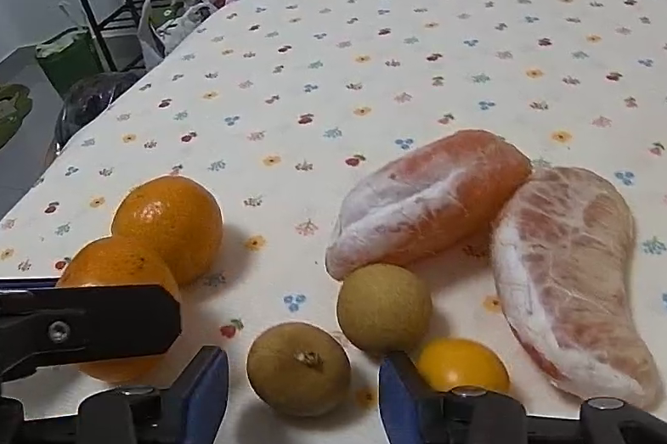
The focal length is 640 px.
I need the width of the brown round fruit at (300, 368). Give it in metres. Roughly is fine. about 0.03 m
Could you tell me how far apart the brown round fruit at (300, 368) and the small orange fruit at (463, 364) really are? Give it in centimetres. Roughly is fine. about 4 cm
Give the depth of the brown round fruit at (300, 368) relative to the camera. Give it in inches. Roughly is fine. about 6 in
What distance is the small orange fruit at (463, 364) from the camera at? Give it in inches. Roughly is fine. about 6 in
